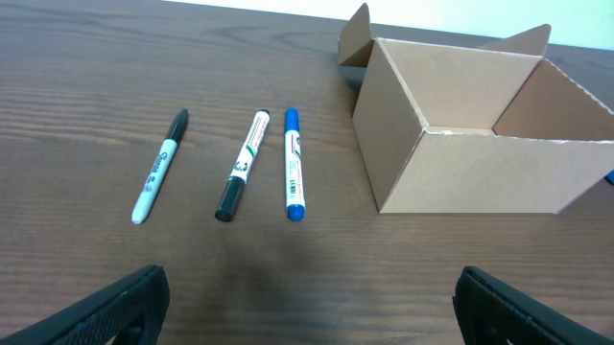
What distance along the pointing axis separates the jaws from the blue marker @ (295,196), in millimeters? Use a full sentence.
The approach-axis offset between the TCP and the blue marker @ (295,196) is 155 mm.
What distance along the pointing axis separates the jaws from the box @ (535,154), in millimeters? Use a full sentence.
The approach-axis offset between the TCP and the box @ (535,154) is 143 mm.
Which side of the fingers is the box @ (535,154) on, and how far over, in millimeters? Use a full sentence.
The off-center distance of the box @ (535,154) from the gripper centerline is 170 mm right.
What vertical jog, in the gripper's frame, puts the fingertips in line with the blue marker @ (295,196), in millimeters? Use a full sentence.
For the arm to point straight at the blue marker @ (295,196), its up/down shift in the end effector's frame is 61 mm down.
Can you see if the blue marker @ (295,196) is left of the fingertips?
Yes
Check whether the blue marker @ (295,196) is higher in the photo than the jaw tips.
Yes.
